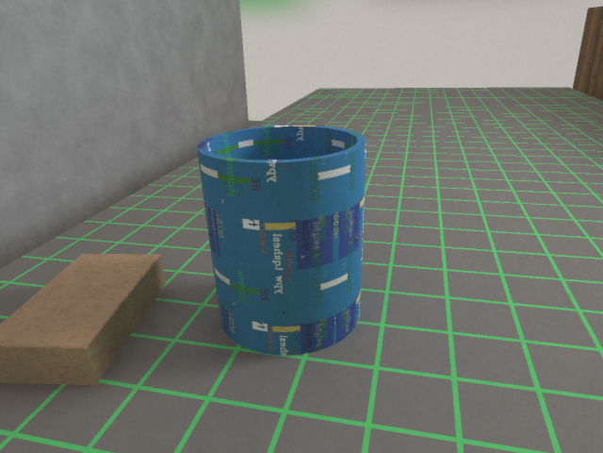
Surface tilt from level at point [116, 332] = 90 deg
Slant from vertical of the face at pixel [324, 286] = 1 deg
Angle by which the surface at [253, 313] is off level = 89 deg
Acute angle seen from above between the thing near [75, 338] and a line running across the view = 86 deg
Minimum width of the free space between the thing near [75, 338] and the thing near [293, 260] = 5.0 centimeters
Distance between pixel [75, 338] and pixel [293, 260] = 12.2 centimeters
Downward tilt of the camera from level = 23 deg
